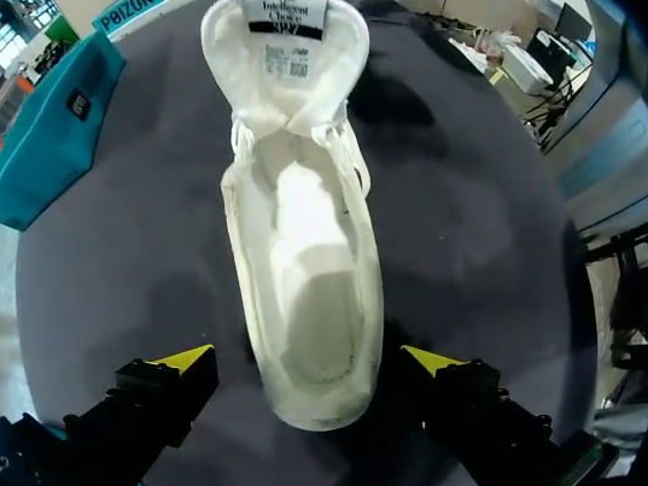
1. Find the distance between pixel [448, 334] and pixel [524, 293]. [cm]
10.3 cm
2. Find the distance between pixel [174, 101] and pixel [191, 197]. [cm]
18.2 cm
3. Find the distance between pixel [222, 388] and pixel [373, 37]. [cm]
50.6 cm
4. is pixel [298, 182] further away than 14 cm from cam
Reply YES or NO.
YES
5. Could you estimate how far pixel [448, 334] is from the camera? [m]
0.195 m
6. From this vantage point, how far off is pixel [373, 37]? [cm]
30.7 cm
